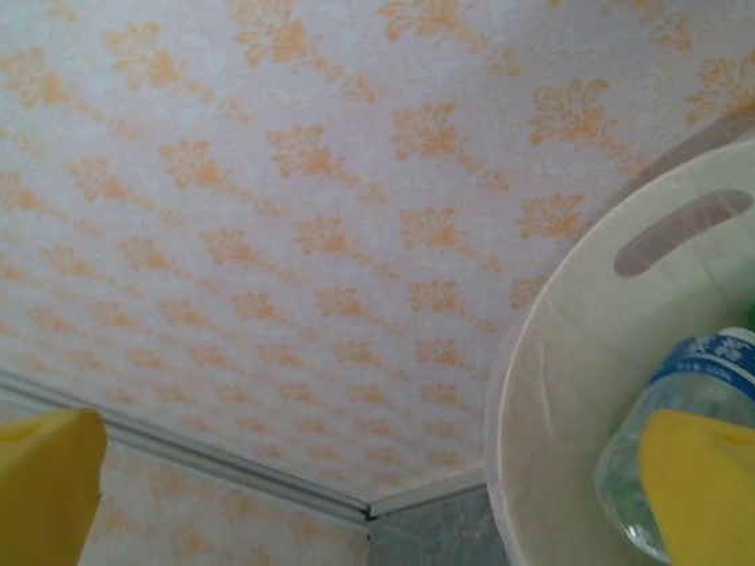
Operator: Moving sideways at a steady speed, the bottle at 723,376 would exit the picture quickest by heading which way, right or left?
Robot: Right.
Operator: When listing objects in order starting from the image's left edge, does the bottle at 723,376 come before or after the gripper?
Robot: After.
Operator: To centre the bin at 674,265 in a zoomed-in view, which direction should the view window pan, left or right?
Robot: Right.
